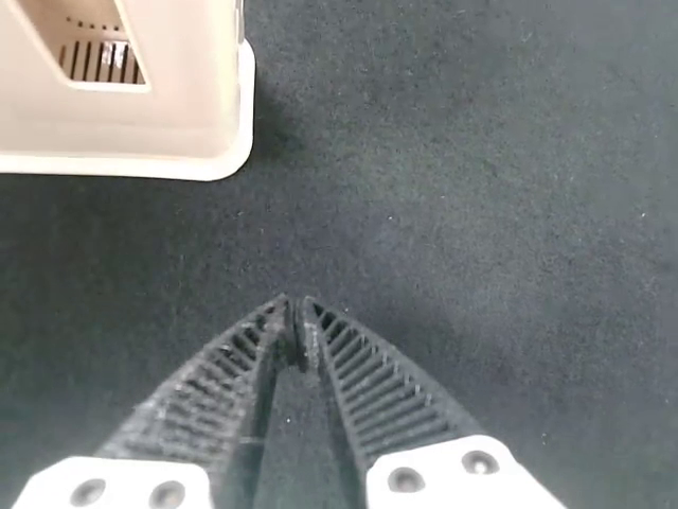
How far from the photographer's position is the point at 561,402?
0.579 ft

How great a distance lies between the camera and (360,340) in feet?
0.373

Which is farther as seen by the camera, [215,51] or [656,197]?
[656,197]

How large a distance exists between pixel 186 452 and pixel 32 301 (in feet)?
0.361

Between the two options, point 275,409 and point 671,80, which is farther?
point 671,80

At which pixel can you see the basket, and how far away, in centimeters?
[127,95], 13.4 centimeters

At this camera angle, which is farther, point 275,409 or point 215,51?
point 275,409

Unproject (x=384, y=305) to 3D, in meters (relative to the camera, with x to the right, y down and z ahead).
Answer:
(0.019, 0.022, 0.177)

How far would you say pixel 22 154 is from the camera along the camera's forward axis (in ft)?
0.544

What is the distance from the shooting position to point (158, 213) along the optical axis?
0.175 meters

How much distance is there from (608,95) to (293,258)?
16.1cm

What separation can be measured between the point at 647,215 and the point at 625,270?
0.028 meters

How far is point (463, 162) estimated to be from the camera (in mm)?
198

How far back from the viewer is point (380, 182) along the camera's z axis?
7.51 inches

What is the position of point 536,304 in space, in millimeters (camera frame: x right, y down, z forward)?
(78, 22, 186)

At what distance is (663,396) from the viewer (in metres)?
0.182

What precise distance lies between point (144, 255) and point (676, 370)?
0.205 meters

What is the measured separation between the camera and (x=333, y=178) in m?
0.188
